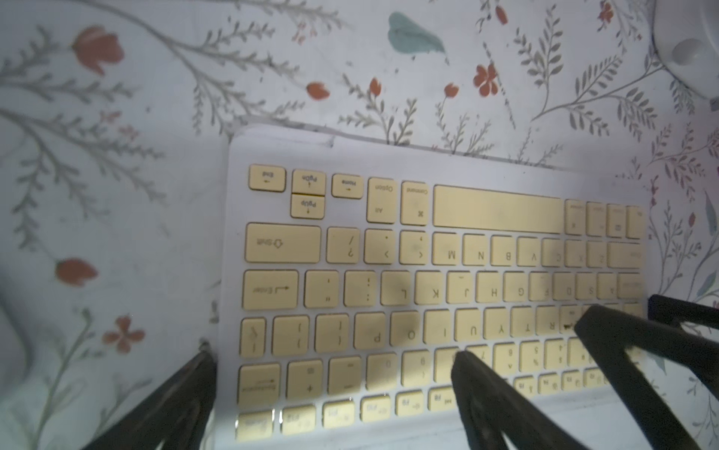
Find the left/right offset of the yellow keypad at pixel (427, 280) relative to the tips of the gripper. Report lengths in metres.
Right 0.035 m.
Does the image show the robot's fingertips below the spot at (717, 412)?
No.
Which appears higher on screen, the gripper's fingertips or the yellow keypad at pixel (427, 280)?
The yellow keypad at pixel (427, 280).
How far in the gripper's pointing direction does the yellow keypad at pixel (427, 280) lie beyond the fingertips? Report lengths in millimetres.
22 mm.
